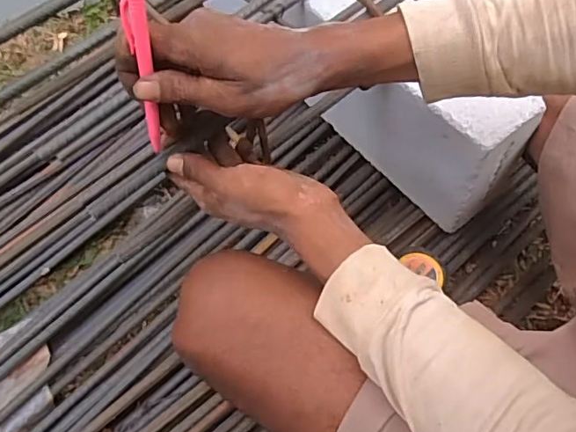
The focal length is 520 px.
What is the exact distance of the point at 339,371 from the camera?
14.23 inches

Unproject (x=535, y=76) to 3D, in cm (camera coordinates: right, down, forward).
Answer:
(17.0, -9.6, 34.4)

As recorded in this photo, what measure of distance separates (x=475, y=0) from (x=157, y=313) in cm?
52.8

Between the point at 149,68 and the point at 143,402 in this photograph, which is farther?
the point at 143,402

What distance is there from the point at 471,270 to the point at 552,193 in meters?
0.188

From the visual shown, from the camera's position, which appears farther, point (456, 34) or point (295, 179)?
point (295, 179)

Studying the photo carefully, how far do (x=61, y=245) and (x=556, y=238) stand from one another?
25.13 inches

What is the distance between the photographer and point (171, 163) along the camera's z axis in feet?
1.332

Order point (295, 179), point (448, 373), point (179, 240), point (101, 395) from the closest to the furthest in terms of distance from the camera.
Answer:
point (448, 373) < point (295, 179) < point (101, 395) < point (179, 240)

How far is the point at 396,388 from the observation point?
1.098 ft

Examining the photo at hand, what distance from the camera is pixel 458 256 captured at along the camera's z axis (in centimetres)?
67.1

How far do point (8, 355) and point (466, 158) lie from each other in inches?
24.04

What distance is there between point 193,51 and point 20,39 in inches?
30.79

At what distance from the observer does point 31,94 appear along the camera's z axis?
2.969 ft

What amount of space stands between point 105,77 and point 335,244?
64.3 centimetres

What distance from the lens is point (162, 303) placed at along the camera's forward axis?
69.0 cm

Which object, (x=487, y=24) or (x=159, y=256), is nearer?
(x=487, y=24)

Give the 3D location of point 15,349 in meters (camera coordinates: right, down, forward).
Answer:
(-0.349, 0.171, 0.684)

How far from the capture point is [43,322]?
0.700 meters

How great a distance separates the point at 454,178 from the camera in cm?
55.9

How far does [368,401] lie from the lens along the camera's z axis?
0.352m

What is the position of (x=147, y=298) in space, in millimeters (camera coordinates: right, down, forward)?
(-185, 109, 694)

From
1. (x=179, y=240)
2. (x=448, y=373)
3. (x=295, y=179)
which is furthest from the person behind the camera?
(x=179, y=240)
